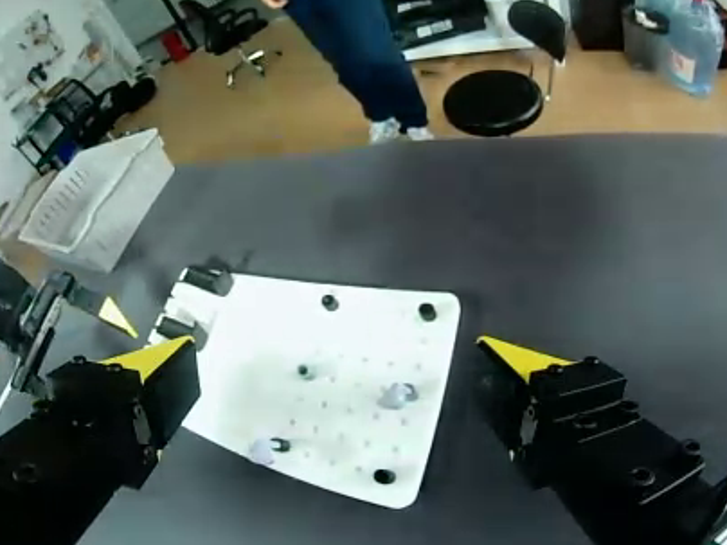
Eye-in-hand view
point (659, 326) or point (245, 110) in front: point (659, 326)
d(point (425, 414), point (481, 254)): 133 millimetres
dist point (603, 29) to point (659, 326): 1944 millimetres
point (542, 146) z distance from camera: 329 millimetres
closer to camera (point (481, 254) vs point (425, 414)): point (425, 414)
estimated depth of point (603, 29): 1338 millimetres
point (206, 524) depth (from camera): 240 millimetres
